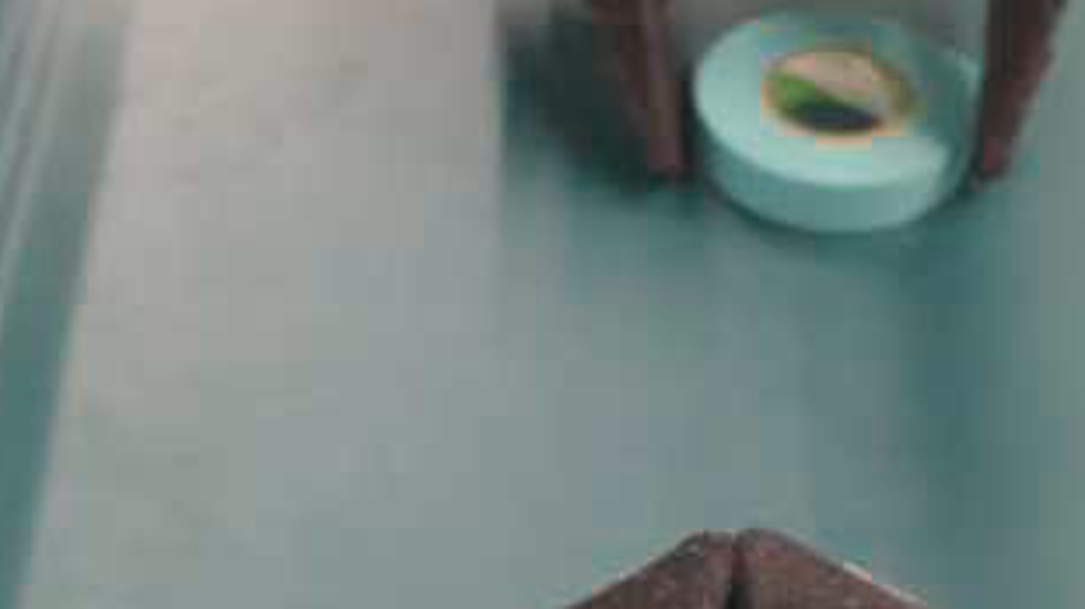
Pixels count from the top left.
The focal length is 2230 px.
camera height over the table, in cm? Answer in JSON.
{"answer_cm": 27.7}
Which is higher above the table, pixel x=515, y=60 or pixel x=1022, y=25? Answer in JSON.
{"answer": "pixel x=1022, y=25"}
